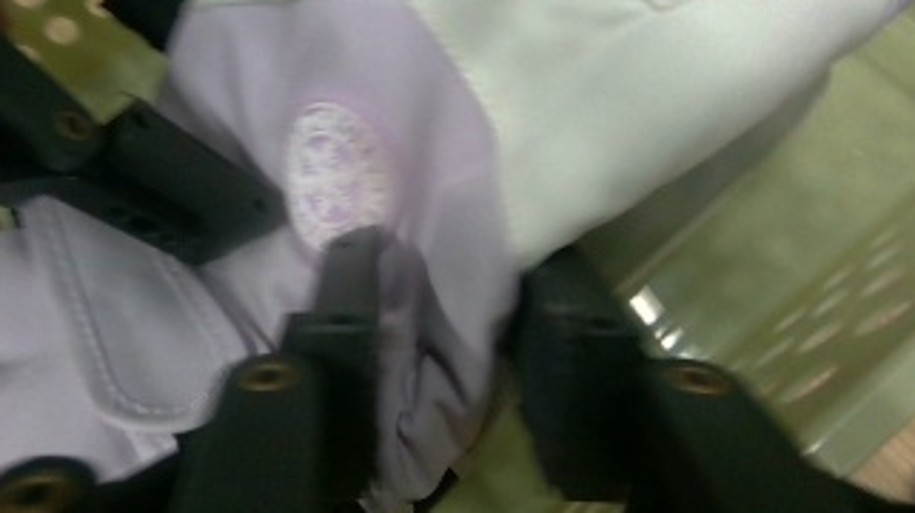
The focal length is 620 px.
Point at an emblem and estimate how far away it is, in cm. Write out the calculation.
Pixel: (337, 175)
Edge pixels: (306, 109), (354, 228)
Size in pixels = √((354 - 306)² + (228 - 109)²) = 128 px
Real size ≈ 2.0 cm
Depth = focal length × real size / size in pixels = 620 × 2.0 / 128 = 9.7 cm
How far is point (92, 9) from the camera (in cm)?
19.0
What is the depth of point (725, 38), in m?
0.084
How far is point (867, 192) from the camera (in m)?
0.159
